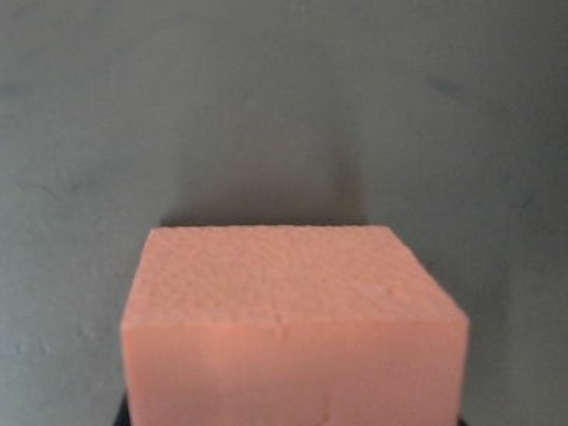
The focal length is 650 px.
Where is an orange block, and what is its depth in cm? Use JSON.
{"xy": [295, 353], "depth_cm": 10.9}
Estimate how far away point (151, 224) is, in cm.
17.0
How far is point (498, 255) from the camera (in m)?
0.173
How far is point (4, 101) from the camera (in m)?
0.163
